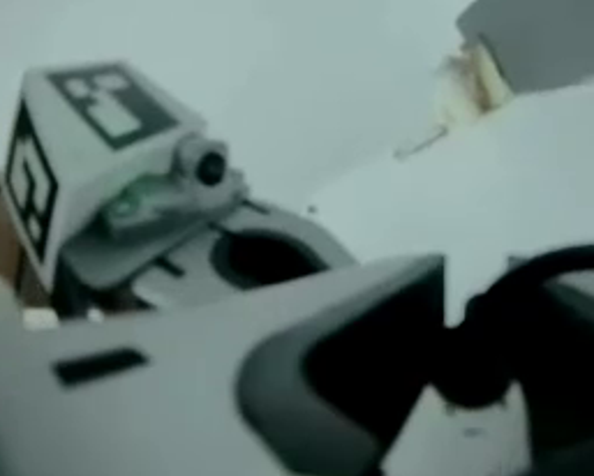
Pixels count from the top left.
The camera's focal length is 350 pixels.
### Tell me the distance between the camera and the surface at (x=449, y=45).
3.6 feet

### I need to know if the surface at (x=229, y=253) is closer than 0.9 feet to the camera.
yes

### Determine whether the surface at (x=243, y=125) or the surface at (x=555, y=88) is closer to the camera.
the surface at (x=555, y=88)

### Can you tell how far the surface at (x=239, y=153) is from the camera?
5.6 feet

### Distance of the surface at (x=555, y=88) relative to the surface at (x=273, y=47)?
4.5 feet

### Work out how far the surface at (x=287, y=72) is from the camera's viewpoint.
5.1 feet

### How far back from the lens is the surface at (x=273, y=47)?
5.0 feet

